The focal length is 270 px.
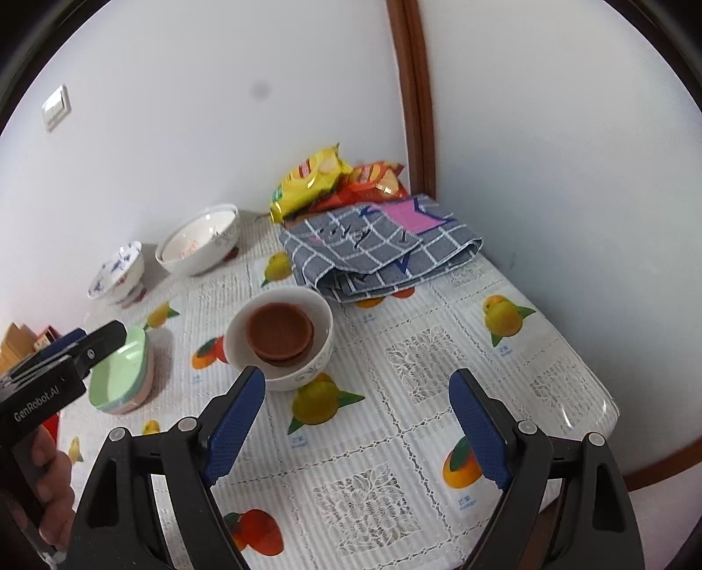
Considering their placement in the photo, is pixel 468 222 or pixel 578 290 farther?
pixel 468 222

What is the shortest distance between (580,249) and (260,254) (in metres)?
0.550

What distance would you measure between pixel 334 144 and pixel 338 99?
114 mm

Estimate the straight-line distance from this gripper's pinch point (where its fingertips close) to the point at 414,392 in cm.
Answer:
15.8

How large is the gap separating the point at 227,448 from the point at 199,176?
605 millimetres

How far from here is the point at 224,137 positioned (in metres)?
0.452

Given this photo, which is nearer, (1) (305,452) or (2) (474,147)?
(1) (305,452)

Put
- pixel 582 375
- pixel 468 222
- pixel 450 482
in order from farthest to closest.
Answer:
pixel 468 222 > pixel 582 375 > pixel 450 482

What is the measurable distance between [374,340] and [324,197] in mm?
318

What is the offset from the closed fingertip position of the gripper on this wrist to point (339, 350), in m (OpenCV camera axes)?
(-0.021, 0.025, 0.185)

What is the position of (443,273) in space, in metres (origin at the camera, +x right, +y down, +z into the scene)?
(0.123, -0.036, 0.370)

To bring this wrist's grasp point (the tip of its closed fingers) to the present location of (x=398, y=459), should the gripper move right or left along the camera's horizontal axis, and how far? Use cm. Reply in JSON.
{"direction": "right", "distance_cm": 3.8}

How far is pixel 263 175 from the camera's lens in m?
0.542

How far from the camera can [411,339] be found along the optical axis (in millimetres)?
309

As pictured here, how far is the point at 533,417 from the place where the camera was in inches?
8.54

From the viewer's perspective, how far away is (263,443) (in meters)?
0.244

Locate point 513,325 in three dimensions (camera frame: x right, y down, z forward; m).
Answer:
(0.196, 0.034, 0.296)

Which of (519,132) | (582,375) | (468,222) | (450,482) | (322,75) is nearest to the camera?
(450,482)

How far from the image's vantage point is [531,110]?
27.5 cm

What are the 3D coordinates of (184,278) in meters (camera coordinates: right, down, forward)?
(-0.348, -0.041, 0.467)

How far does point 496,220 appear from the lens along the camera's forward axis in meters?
0.485

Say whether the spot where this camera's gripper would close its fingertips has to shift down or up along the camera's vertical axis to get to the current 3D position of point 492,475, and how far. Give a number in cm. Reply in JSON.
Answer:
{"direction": "down", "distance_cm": 1.8}

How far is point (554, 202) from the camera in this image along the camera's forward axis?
325mm

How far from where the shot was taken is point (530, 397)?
0.763 feet

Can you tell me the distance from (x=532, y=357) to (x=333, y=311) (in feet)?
0.844

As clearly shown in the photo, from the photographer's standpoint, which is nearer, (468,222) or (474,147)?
(474,147)

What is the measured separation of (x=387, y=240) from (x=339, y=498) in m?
0.341
